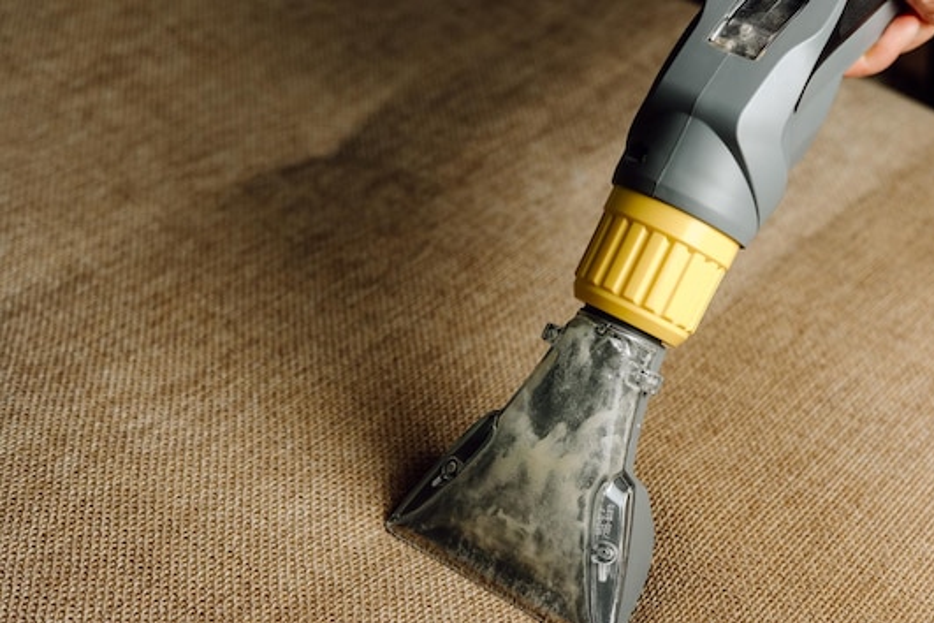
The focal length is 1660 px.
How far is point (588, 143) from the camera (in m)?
0.90
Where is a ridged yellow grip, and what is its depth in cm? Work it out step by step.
Location: (653, 266)
Edges: (591, 240), (713, 293)
Apparent span = sqrt((713 - 591)^2 + (293 - 240)^2) = 133 px
True span: about 5.1 cm
Depth = focal length * true span / apparent span = 1660 * 5.1 / 133 = 63.7 cm
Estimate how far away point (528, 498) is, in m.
0.66
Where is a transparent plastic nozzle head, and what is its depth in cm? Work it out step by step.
Location: (553, 486)
Edges: (518, 602), (605, 317)
Apparent span = sqrt((605 - 518)^2 + (602 - 317)^2) = 298 px
True span: about 11.9 cm
Depth = focal length * true span / apparent span = 1660 * 11.9 / 298 = 66.3 cm
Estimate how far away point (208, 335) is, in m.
0.76
